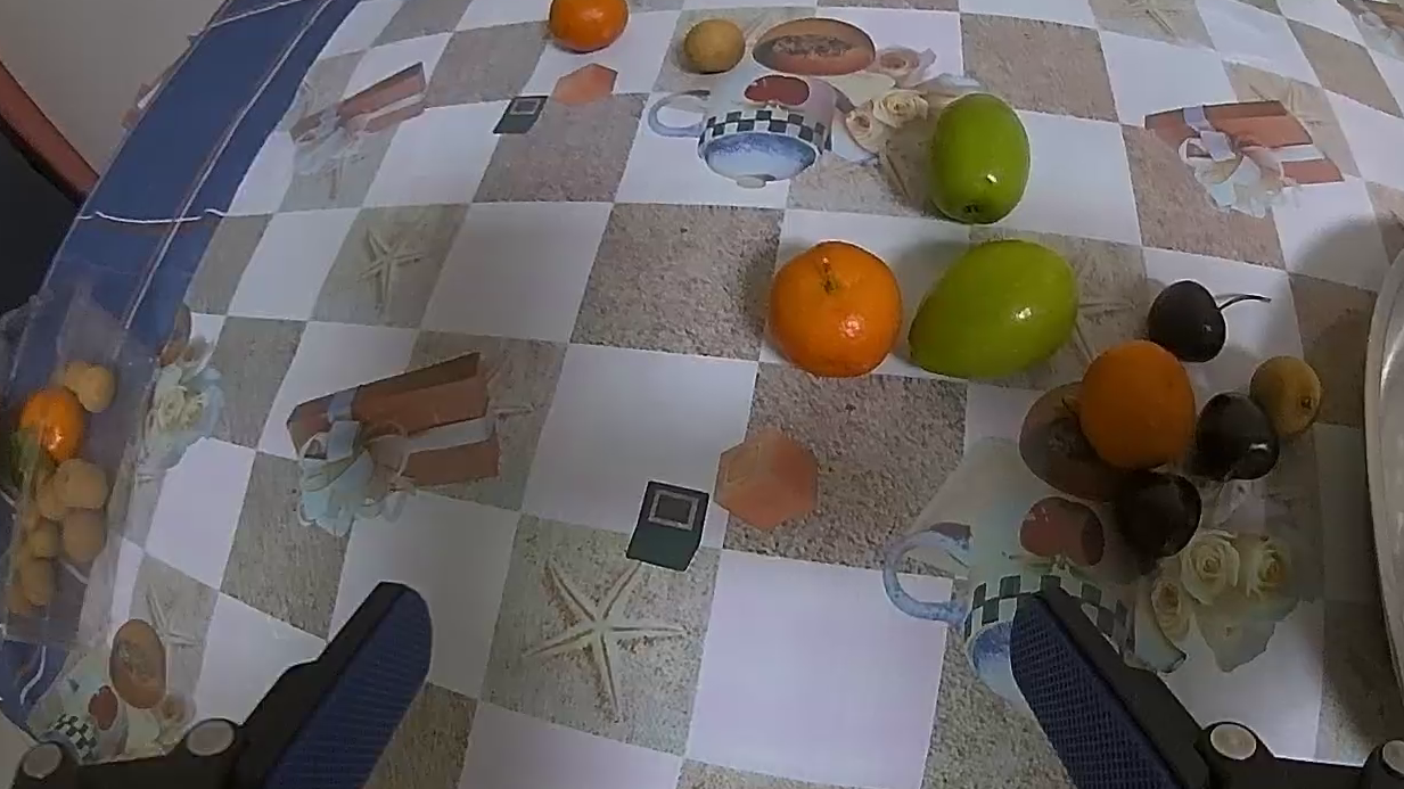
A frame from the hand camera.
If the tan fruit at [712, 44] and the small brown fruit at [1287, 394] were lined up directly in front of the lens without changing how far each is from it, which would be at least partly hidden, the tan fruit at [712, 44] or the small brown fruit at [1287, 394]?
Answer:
The tan fruit.
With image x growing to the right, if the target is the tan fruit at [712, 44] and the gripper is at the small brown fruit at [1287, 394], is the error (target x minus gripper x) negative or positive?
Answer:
Negative.
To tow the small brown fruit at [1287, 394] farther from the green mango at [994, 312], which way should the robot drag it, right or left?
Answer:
Right.
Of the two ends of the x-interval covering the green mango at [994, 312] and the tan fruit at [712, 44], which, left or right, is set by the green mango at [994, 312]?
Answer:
Right.
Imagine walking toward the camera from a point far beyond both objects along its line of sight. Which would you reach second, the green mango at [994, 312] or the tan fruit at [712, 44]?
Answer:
The green mango.
